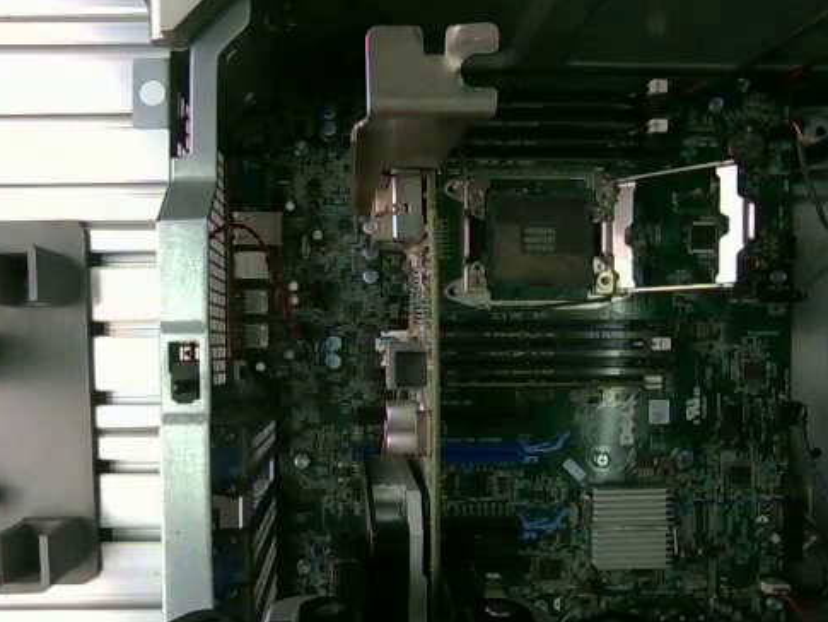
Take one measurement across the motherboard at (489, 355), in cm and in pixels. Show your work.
Actual size ≈ 29.6 cm
Edge pixels: (251, 355), (789, 355)
Apparent size = 789 − 251 = 538 px
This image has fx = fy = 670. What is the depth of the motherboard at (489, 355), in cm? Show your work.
Distance from the camera = focal length × actual size / apparent size = 670 × 29.6 / 538 = 36.9 cm
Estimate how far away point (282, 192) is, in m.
0.36
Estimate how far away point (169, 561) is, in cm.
21.9
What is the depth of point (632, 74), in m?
0.36
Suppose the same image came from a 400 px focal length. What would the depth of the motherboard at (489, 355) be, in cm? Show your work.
Distance from the camera = focal length × actual size / apparent size = 400 × 29.6 / 538 = 22.0 cm
